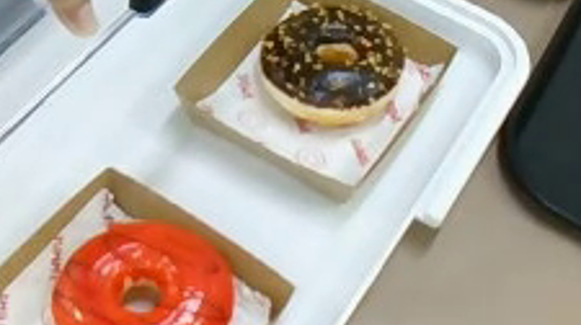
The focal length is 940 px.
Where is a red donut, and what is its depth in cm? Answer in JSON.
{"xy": [145, 295], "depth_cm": 48.9}
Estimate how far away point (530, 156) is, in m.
0.594
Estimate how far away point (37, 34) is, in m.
0.377
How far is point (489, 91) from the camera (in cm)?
60.0
